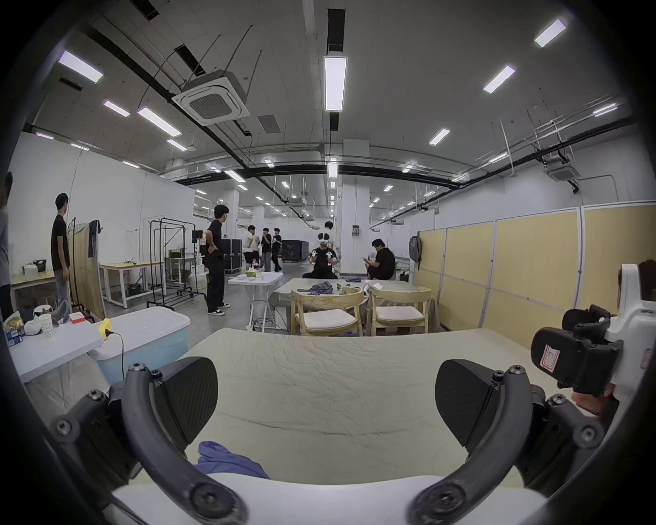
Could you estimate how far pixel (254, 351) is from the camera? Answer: around 0.939 metres
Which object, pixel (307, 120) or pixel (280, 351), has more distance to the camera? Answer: pixel (307, 120)
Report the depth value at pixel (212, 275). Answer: around 2.689 metres
